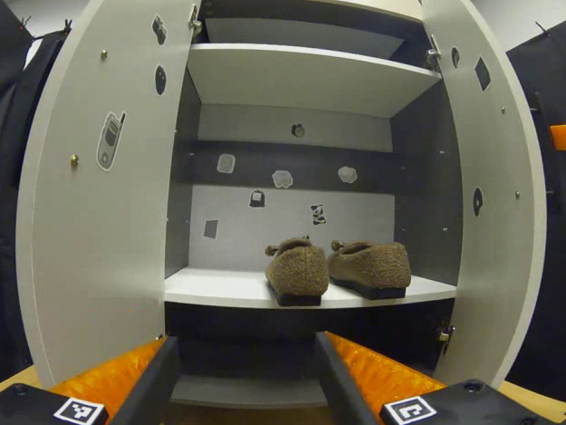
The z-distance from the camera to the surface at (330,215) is 27.8 inches.
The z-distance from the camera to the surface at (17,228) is 4.5 inches.
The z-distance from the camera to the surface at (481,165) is 15.3 inches.
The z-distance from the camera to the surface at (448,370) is 14.9 inches.
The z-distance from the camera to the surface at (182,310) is 24.1 inches.
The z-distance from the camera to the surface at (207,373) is 18.9 inches.
